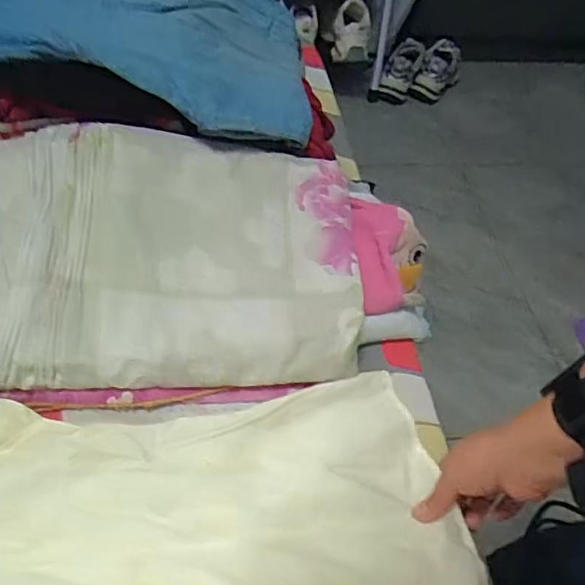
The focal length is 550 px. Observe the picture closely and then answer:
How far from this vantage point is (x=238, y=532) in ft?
1.523

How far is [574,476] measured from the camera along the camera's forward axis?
0.407m

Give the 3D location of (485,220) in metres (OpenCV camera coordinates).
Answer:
(0.531, -0.198, 1.605)

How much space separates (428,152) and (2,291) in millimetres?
1496

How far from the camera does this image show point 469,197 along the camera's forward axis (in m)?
1.667

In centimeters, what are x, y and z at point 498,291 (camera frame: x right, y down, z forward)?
(50.8, -0.1, 142.6)

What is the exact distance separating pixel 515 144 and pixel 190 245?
1541mm

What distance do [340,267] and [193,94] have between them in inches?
9.58

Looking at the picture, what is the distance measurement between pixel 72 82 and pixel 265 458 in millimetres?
439

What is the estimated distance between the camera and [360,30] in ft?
5.636

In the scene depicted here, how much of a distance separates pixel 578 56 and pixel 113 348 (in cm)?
227.0

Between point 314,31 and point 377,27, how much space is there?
0.242 m

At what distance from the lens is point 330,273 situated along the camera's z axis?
58.3 centimetres

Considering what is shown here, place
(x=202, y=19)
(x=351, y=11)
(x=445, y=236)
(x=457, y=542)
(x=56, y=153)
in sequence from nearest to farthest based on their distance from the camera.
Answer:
(x=457, y=542)
(x=56, y=153)
(x=202, y=19)
(x=445, y=236)
(x=351, y=11)

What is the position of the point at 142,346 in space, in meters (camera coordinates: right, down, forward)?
(-0.145, 0.052, 0.512)

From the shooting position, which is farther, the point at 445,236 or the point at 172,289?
the point at 445,236

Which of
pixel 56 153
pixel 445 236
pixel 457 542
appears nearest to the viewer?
pixel 457 542

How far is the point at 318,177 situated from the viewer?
2.061 feet

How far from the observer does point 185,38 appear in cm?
63.3

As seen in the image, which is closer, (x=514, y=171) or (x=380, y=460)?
(x=380, y=460)

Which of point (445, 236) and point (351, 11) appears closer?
point (445, 236)

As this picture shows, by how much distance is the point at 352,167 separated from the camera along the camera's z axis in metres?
0.842

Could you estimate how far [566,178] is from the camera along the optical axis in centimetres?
178.7
